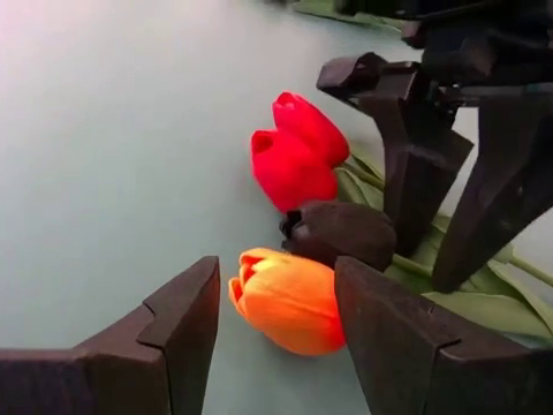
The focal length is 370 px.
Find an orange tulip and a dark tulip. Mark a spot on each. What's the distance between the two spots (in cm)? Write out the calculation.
Orange tulip: at (282, 288), depth ≈ 11.7 cm
Dark tulip: at (333, 229), depth ≈ 14.2 cm
Offset in the image plane ≈ 2.7 cm
Depth offset = 14.2 - 11.7 = 2.5 cm
Straight-line distance = sqrt(offset in the image plane^2 + depth offset^2) = sqrt(2.7^2 + 2.5^2) = 3.7 cm
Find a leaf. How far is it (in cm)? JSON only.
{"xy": [494, 311], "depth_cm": 16.9}
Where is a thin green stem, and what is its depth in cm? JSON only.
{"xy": [540, 276], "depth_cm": 20.0}
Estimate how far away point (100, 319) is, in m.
0.129
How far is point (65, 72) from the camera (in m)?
0.201
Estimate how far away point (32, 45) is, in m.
0.207
